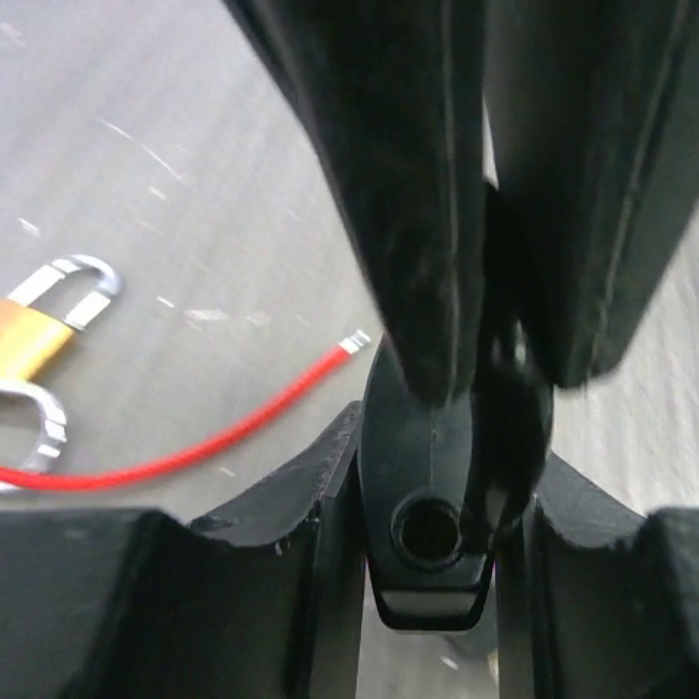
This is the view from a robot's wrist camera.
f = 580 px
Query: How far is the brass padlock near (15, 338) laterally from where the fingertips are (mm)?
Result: 186 left
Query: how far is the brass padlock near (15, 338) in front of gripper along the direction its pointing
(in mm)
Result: 82
